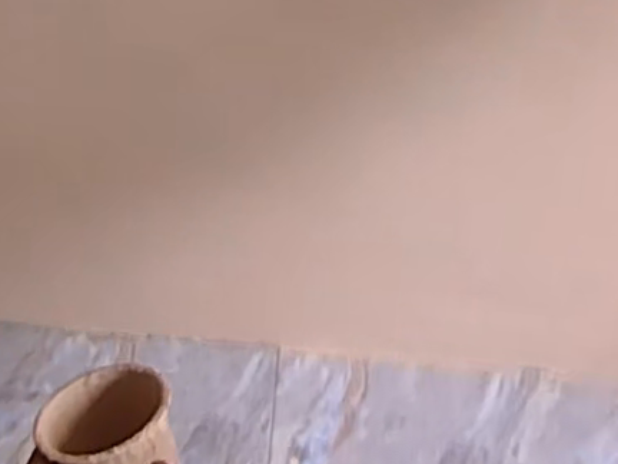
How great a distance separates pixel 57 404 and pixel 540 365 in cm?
81.8

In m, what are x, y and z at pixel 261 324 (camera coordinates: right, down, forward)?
(-0.070, 0.132, 1.251)

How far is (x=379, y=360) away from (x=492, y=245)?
212 mm

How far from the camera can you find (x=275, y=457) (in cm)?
113.7

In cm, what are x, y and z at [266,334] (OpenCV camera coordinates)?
(-6.1, 14.6, 125.0)

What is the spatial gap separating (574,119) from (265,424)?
1.818ft

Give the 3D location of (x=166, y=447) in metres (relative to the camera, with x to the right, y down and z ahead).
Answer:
(-0.090, 0.136, 0.542)

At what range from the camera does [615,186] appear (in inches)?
47.98

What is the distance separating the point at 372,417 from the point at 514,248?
291mm

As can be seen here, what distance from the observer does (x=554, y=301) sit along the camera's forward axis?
1225 mm

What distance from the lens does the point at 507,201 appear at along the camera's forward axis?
1213 mm

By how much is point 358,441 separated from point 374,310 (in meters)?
0.18

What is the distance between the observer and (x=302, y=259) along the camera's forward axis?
123.6cm

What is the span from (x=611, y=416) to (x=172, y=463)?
0.82 metres

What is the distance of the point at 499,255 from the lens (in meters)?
1.21

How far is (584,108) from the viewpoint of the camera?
46.00 inches

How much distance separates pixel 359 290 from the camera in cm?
122.5

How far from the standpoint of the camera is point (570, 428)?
3.910ft
